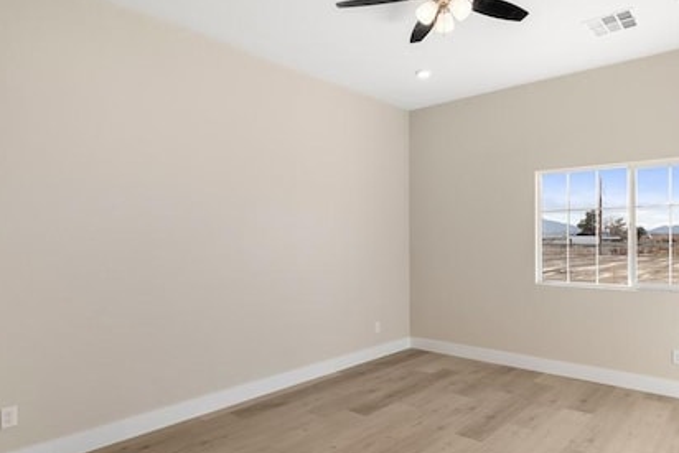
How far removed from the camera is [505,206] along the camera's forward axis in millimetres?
4602

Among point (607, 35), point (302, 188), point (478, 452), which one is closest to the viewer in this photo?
point (478, 452)

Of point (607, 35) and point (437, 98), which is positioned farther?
point (437, 98)

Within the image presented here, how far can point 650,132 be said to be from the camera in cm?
365

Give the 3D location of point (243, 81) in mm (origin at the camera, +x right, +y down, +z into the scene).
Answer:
(-798, -1227, 3849)

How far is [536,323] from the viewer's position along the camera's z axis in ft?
14.2

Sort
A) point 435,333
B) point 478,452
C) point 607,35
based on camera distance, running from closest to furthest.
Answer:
1. point 478,452
2. point 607,35
3. point 435,333

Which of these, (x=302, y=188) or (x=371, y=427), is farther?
(x=302, y=188)

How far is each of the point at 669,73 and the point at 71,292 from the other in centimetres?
486

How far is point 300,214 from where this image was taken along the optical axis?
4.28 m

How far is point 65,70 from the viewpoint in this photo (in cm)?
296

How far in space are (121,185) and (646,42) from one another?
4.17 m

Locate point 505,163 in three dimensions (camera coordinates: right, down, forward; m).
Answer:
(1.80, -0.67, 4.62)

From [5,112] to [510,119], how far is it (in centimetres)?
421

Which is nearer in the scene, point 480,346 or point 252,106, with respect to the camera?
point 252,106

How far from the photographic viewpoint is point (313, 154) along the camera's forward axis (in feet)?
14.5

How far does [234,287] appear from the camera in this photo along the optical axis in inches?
148

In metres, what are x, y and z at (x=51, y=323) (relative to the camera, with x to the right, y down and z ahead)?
(-1.75, 0.60, 2.85)

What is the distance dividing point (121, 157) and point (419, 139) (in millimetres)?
3403

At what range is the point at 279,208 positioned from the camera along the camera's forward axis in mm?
4098

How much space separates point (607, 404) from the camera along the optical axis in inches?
133

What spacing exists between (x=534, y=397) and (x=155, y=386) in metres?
3.02

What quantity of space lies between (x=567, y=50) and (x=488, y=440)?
125 inches
